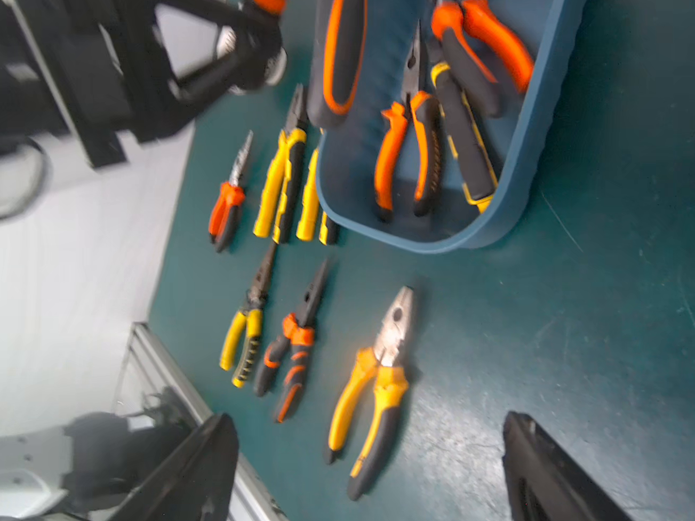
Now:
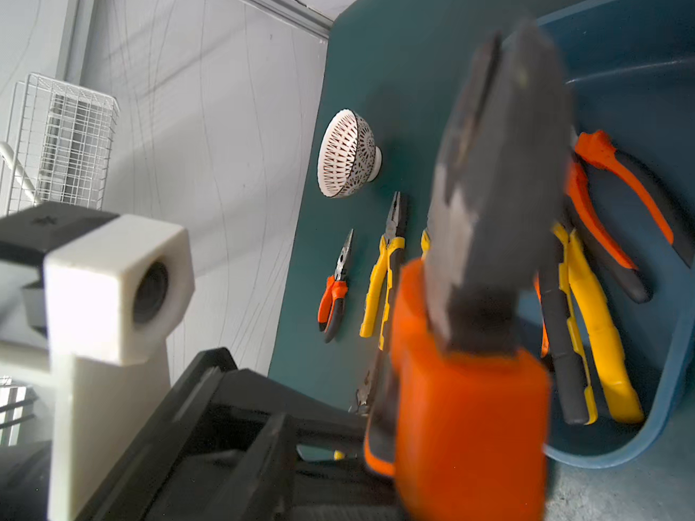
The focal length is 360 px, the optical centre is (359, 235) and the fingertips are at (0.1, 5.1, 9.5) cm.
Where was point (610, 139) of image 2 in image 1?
[488, 2]
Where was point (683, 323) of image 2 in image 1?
[522, 120]
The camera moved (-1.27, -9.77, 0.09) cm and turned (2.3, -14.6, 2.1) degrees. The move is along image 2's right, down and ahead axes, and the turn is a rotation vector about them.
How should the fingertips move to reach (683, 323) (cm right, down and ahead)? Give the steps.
Same point in image 1: (522, 120)
Lens distortion: small
Without the rotation = (522, 120) rotated by (-2.3, 14.6, -2.1) degrees = (641, 109)
Shift in y = 109 - 323 = -214 px
Pixels from centre = 109 - 235 = -126 px
Depth = (focal length × move down - pixels from centre × move ahead) / shift = (360 × (-9.77) - (-126) × 0.09) / (-214) = (-3517.2 - (-11.34)) / (-214) = -3505.86 / (-214) = 16.4 cm
Right of the camera ≈ 14.8 cm
Down from the camera ≈ 3.8 cm
From the fingertips = (right, down, depth) - fingertips = (14.8, 3.8, 16.4) - (0.1, 5.1, 9.5) = (14.7, -1.3, 6.9) cm
Would closing now pinch that exact spot? no
